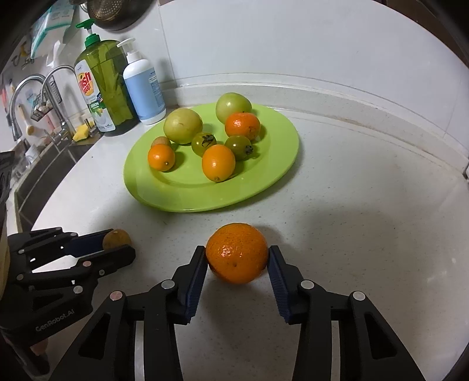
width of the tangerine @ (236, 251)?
Roughly 39 mm
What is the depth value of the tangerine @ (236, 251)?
Roughly 103 mm
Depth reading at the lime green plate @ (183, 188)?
Roughly 174 mm
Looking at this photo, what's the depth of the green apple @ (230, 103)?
Roughly 210 mm
